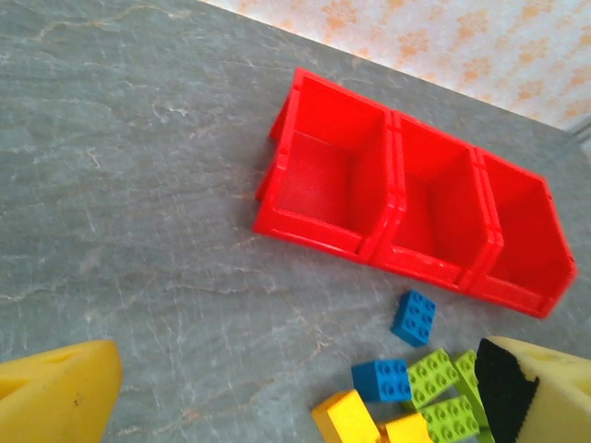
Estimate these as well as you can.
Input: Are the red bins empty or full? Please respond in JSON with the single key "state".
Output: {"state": "empty"}
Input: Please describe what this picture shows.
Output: The picture shows red bins joined in a row on a grey, marble-patterned surface, with blue, green and yellow toy bricks nearby and yellow gripper fingers at the lower edges.
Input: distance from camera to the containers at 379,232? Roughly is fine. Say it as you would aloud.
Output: thirty-five centimetres
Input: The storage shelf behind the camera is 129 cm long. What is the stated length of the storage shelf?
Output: The storage shelf is stated to be 129 cm long.
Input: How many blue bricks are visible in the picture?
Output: There are two blue bricks visible.
